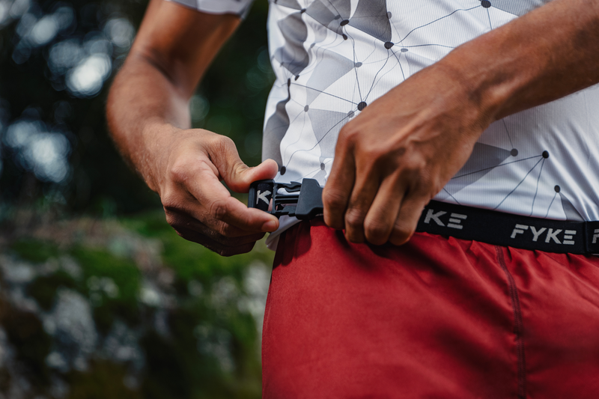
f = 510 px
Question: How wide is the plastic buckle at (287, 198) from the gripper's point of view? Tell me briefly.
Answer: The plastic buckle at (287, 198): about 24 millimeters.

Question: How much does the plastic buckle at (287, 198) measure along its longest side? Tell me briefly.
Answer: Somewhere around 55 millimeters.

